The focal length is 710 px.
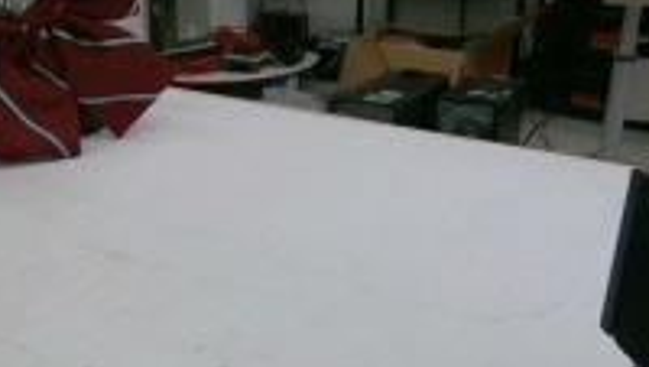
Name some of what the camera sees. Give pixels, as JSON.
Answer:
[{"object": "bow tie", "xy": [50, 66]}]

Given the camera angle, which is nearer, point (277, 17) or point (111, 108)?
point (111, 108)

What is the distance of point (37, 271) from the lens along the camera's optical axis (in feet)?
0.93

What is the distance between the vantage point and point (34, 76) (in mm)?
412

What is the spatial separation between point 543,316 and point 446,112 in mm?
1562

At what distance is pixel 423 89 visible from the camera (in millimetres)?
1787

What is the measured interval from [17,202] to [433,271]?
0.21 meters

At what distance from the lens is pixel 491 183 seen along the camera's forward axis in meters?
0.39

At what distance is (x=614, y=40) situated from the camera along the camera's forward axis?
8.798 feet

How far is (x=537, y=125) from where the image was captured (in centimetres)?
274.9

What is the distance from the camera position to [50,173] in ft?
1.27

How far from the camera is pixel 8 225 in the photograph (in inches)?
12.64

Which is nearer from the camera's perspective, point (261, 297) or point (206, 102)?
point (261, 297)

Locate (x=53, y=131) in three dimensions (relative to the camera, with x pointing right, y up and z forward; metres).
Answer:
(-0.164, 0.032, 0.408)

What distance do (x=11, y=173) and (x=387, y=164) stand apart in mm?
218

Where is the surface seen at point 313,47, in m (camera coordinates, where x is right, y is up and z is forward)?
(-0.064, 0.639, 3.335)

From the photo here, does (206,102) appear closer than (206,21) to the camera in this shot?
Yes
